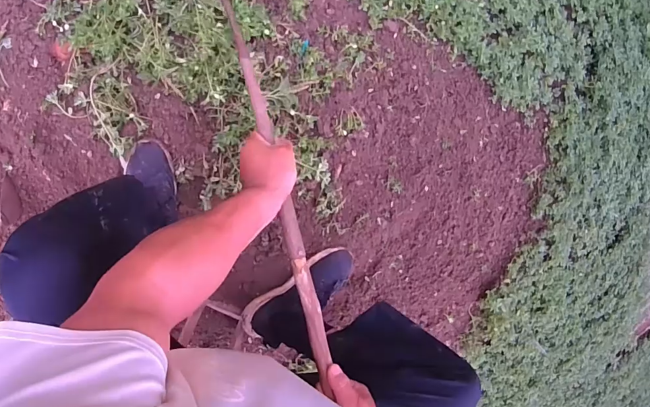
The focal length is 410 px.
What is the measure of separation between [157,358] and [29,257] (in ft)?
0.559

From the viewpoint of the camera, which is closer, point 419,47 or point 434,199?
point 419,47

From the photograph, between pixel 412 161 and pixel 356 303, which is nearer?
pixel 412 161

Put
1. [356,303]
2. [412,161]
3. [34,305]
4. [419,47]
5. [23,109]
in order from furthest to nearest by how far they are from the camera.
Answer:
1. [356,303]
2. [412,161]
3. [419,47]
4. [23,109]
5. [34,305]

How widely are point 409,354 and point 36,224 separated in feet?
1.914

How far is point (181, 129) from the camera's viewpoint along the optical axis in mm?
693

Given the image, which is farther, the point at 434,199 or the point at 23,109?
the point at 434,199

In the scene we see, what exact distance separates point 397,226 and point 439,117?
0.260 meters

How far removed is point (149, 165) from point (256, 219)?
12.90 inches

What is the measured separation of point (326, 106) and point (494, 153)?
1.601ft

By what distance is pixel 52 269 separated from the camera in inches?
11.32

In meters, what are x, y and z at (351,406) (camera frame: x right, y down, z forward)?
(0.049, 0.263, 0.486)

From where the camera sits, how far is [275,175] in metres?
0.513

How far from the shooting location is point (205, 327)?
2.918 feet

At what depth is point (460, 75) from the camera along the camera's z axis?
2.796 feet

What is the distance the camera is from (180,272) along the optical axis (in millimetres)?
346

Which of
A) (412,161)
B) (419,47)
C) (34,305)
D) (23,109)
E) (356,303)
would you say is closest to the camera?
(34,305)

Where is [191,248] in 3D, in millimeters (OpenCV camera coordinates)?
(-127, 44, 373)

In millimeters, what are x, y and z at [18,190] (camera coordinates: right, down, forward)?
(-630, -20, 668)

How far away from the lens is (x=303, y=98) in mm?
737

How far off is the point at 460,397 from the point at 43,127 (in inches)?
34.70

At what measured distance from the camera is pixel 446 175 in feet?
2.996

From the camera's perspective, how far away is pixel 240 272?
2.843 feet
